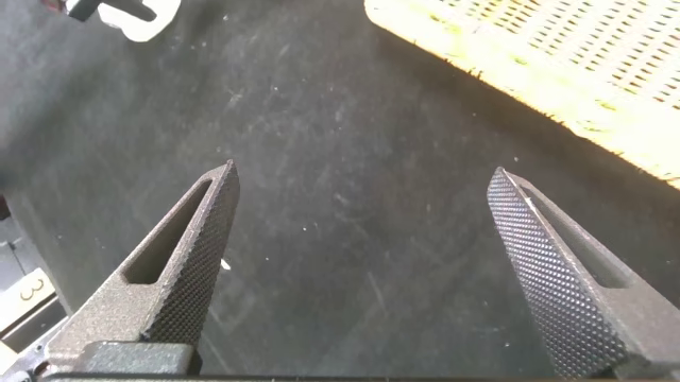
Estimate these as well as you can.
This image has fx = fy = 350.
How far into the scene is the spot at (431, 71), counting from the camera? 11.2 in
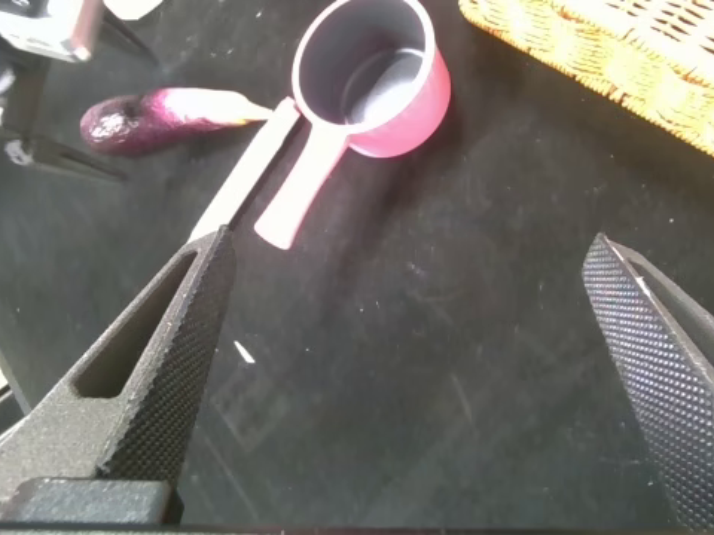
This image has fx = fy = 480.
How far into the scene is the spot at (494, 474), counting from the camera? 10.2 in
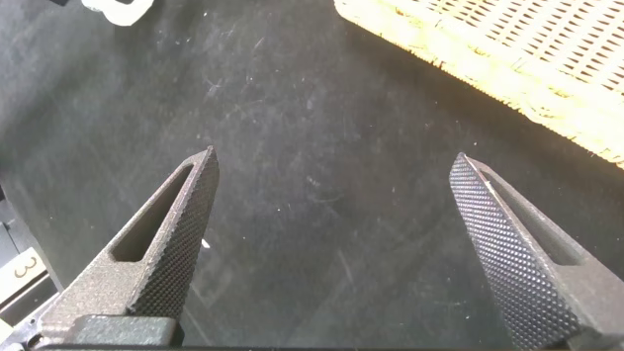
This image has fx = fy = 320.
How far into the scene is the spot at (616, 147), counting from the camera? 7.9 in
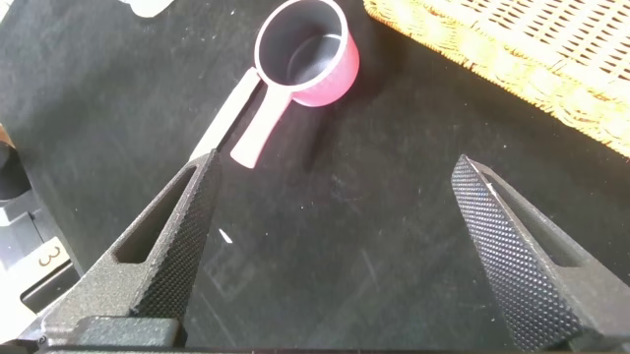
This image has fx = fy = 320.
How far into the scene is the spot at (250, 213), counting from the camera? 13.1 in
